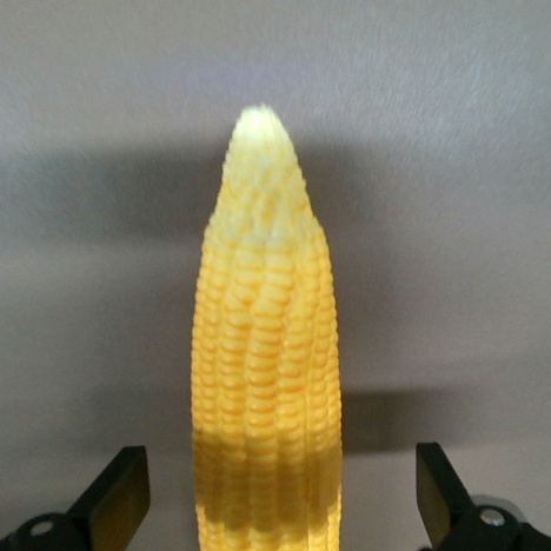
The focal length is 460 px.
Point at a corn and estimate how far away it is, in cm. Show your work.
Location: (265, 365)
Edges: (193, 335), (336, 335)
Apparent size = 336 − 193 = 143 px
True size ≈ 4.2 cm
Depth = focal length × true size / apparent size = 460 × 4.2 / 143 = 13.5 cm
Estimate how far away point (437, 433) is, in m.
0.18
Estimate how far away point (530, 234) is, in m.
0.15
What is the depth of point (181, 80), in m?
0.14
